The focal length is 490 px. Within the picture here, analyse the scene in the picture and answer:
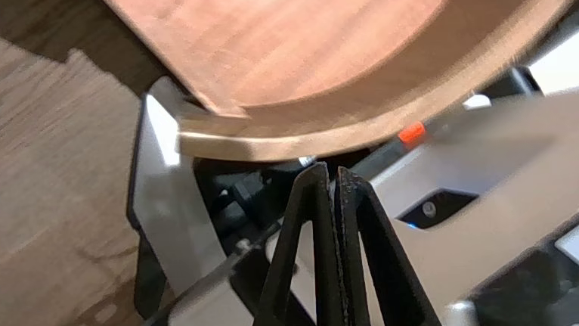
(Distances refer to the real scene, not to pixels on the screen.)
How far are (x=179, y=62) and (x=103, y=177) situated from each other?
2.173 ft

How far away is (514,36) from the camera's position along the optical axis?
0.864ft

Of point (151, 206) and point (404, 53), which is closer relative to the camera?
point (404, 53)

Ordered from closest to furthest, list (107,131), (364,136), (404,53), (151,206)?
(364,136)
(404,53)
(151,206)
(107,131)

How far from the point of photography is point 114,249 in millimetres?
899

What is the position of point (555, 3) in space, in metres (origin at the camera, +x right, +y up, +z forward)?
(0.141, 0.084, 0.263)

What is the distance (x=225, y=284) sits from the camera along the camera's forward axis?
35.3cm

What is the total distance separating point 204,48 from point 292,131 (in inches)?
4.36

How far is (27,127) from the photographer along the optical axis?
2.733ft

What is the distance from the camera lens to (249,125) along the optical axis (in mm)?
272

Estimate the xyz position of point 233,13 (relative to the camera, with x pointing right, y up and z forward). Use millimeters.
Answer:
(-37, 98, 334)

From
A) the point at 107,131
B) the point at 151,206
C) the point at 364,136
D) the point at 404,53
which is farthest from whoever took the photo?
the point at 107,131

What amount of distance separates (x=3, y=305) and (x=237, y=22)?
2.656 feet

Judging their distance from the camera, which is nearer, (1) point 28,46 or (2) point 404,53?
(2) point 404,53

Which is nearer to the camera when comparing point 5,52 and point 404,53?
point 404,53

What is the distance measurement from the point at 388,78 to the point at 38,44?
70.1 centimetres

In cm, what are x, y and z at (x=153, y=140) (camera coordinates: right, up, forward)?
(-16.4, 2.6, 59.4)

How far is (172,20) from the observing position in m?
0.326

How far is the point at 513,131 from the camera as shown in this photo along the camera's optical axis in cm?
23.1

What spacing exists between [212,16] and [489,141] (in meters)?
0.193

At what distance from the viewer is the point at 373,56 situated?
1.175 feet

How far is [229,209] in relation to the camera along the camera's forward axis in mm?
669

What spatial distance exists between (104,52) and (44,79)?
10.9cm
